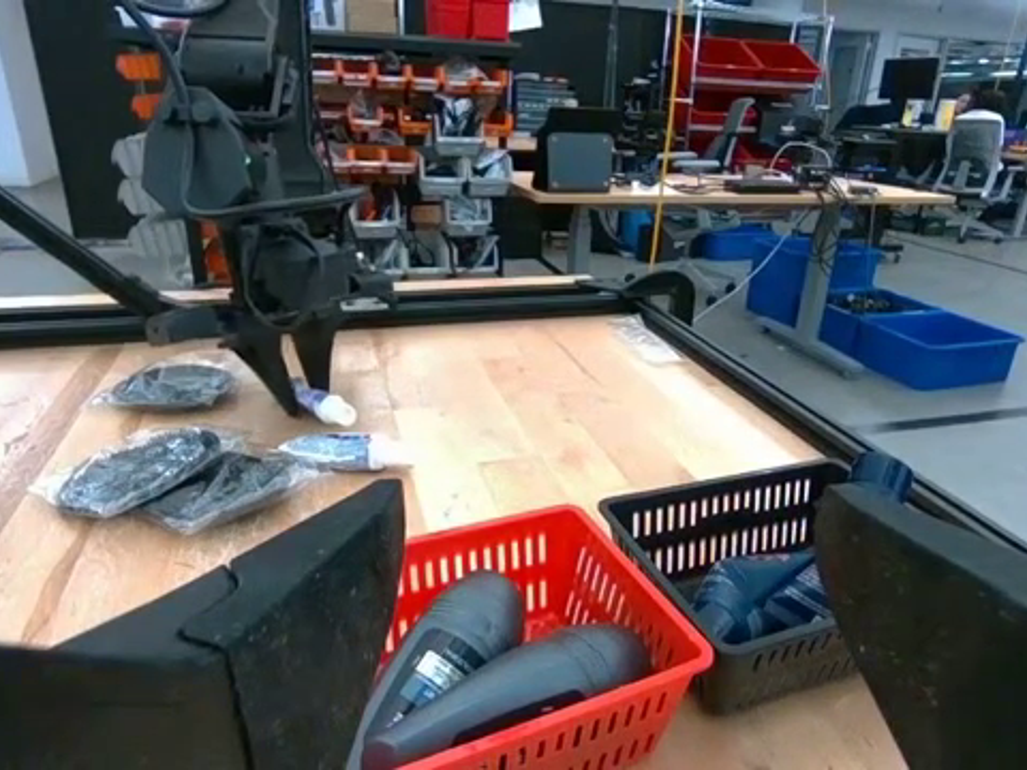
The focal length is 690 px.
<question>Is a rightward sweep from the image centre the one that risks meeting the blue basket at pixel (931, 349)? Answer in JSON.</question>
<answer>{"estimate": "yes"}</answer>
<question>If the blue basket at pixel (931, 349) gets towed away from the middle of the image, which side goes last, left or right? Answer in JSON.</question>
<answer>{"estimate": "left"}</answer>
